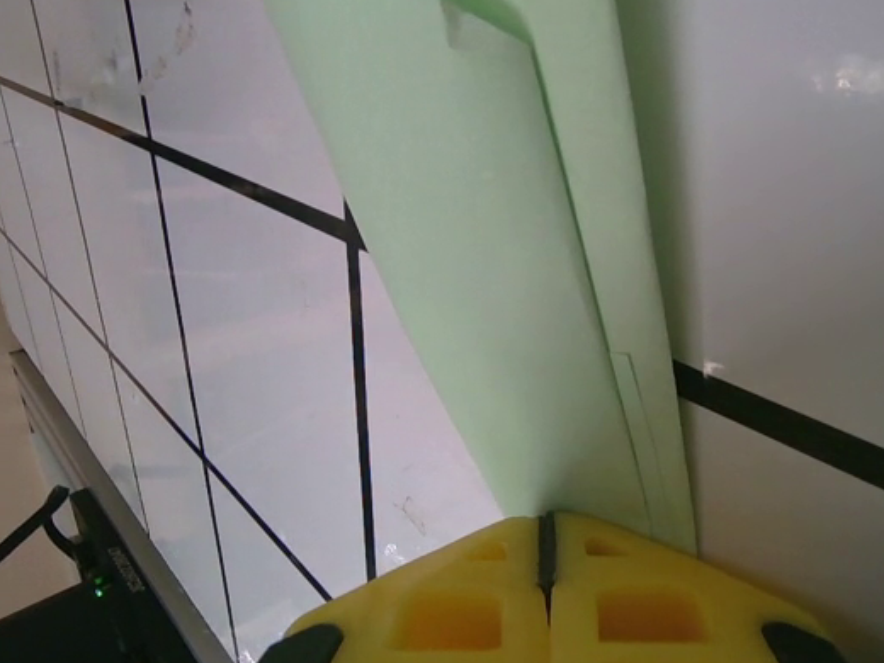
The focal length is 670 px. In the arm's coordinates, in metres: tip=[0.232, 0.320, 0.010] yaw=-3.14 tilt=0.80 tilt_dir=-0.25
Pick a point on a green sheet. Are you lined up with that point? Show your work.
Green sheet: pixel (446, 24)
Where the gripper would land if lowered straight down: (565, 542)
Error right in the picture ≈ -0.007 m
Error up in the picture ≈ 0.068 m
Picture right, in the arm's axes = (cos(yaw), sin(yaw)) = (cos(-3.14), sin(-3.14)) = (-1.000, -0.002)
Picture up, in the arm's axes = (-sin(yaw), cos(yaw)) = (0.002, -1.000)
Move = error right × picture right + error up × picture up = -0.007 × (-1.000, -0.002) + 0.068 × (0.002, -1.000) = (0.007, -0.068) m
Goal = tip + move = (0.232, 0.320) + (0.007, -0.068) = (0.239, 0.252) m
Length of the move = √(0.007² + (-0.068)²) = 0.068 m
Lined up (within 0.02 m)? 0.068 ≥ 0.02, so no
